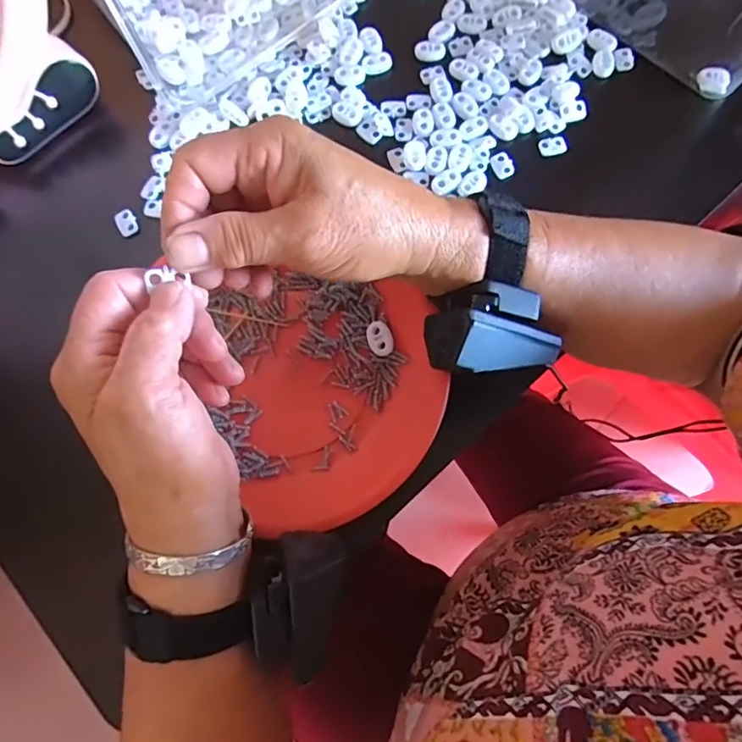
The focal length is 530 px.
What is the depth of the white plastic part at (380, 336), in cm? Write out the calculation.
Opposite edges: (380, 320), (380, 357)
Physical size ≈ 2.3 cm
Size in the image = 357 - 320 = 37 px
Distance from the camera = focal length × physical size / size in the image = 530 × 2.3 / 37 = 32.9 cm
